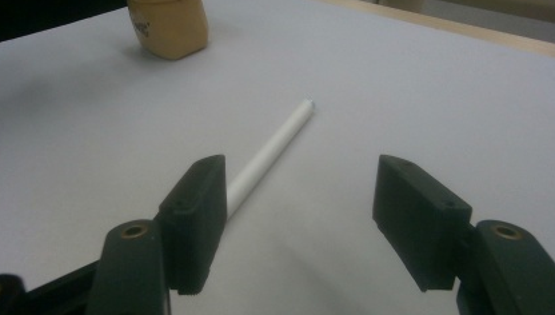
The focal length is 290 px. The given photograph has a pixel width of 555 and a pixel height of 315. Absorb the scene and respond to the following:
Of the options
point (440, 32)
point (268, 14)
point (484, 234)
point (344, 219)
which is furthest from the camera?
point (268, 14)

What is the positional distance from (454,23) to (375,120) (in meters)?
0.27

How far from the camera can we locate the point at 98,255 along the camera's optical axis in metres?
0.15

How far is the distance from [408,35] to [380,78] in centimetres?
9.8

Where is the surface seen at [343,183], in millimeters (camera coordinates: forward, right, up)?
(182, 41, -16)

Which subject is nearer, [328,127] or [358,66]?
[328,127]

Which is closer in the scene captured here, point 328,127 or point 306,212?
point 306,212

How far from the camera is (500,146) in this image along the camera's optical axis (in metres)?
0.20

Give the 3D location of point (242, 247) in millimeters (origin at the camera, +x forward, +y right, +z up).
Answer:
(154, -19, -48)

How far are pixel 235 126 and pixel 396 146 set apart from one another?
0.391 ft

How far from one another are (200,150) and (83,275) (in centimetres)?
14.7

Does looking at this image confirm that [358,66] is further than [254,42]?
No

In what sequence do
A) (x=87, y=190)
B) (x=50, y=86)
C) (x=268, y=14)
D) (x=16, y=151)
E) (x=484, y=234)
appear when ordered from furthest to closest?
(x=268, y=14) → (x=50, y=86) → (x=16, y=151) → (x=87, y=190) → (x=484, y=234)

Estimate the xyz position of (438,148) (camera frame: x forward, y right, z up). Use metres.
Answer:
(0.200, 0.111, 0.006)

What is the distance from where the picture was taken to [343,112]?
231mm

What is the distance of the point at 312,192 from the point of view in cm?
17.7

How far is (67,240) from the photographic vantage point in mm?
160

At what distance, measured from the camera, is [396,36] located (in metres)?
0.32

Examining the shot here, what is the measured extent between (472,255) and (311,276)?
0.294ft

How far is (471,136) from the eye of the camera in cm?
20.6

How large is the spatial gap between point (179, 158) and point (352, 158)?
0.393 feet

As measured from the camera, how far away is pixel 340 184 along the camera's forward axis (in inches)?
7.13

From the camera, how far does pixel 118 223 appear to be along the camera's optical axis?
0.548 ft
